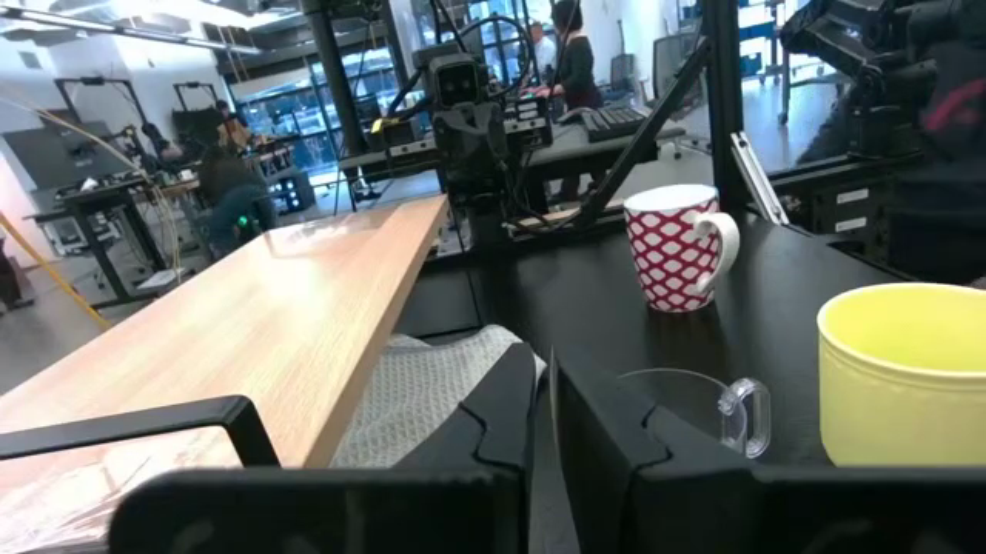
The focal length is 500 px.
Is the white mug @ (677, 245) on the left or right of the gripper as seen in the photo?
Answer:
right
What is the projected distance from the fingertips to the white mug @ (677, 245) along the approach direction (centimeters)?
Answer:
around 32.4 cm
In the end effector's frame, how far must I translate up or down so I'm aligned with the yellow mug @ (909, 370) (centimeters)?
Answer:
4.9 cm down
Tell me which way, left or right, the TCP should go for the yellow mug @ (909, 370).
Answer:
right
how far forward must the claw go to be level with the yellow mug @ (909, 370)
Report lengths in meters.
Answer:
around 0.084 m
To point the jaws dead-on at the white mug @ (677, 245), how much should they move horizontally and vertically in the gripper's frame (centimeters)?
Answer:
14.6 cm right, 6.3 cm down
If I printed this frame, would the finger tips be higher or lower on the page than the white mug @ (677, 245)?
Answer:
lower
